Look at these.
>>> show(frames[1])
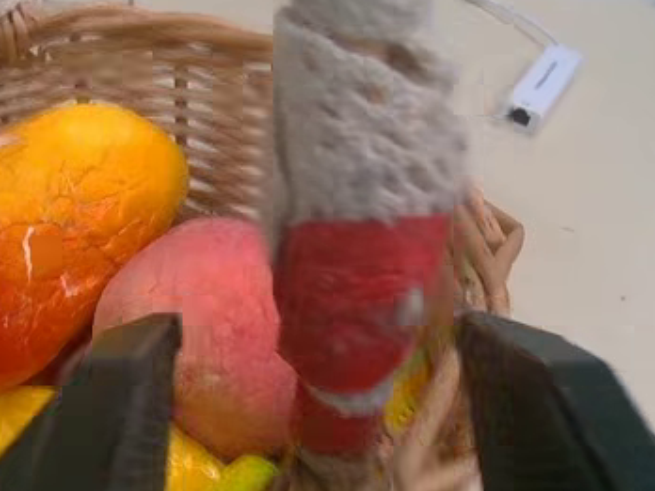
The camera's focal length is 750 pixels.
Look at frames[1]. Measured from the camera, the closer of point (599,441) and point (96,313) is point (599,441).
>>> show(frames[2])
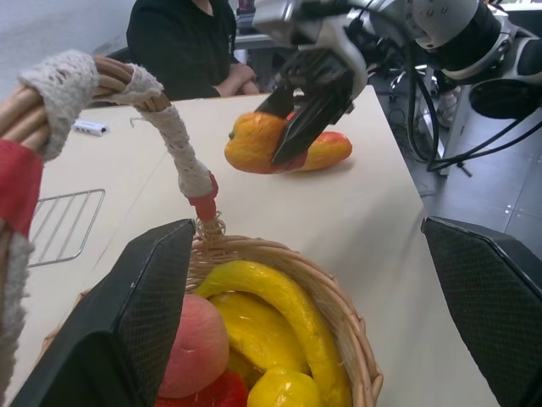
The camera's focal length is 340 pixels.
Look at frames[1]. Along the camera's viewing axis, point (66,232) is 19.5 centimetres out.
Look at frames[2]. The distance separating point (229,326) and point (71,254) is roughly 28.8 centimetres.
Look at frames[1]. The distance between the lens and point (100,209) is 20.3 centimetres.
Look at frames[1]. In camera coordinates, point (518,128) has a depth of 45.0 centimetres.
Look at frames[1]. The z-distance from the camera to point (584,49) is 57.0 centimetres.
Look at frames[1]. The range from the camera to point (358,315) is 7.9 centimetres.
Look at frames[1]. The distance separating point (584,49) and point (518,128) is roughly 16.1 centimetres.
